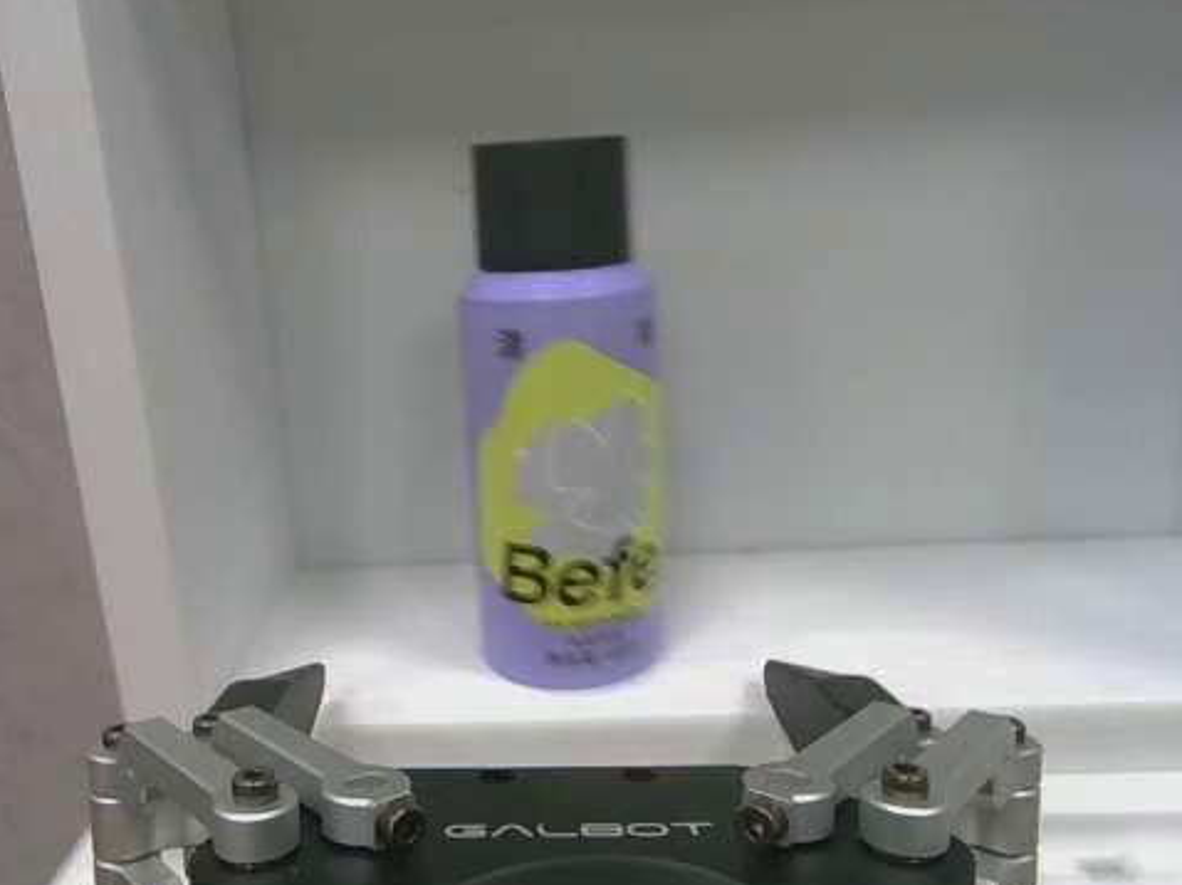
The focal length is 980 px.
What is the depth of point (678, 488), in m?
0.288
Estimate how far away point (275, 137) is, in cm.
26.7
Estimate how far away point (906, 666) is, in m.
0.222
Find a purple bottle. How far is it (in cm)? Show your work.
Pixel: (555, 310)
Endpoints: (546, 143), (581, 685)
Span in the image = sqrt((581 - 546)^2 + (685 - 143)^2) = 543 px
Physical span: about 11.7 cm
Depth = focal length * physical span / span in the image = 980 * 11.7 / 543 = 21.1 cm
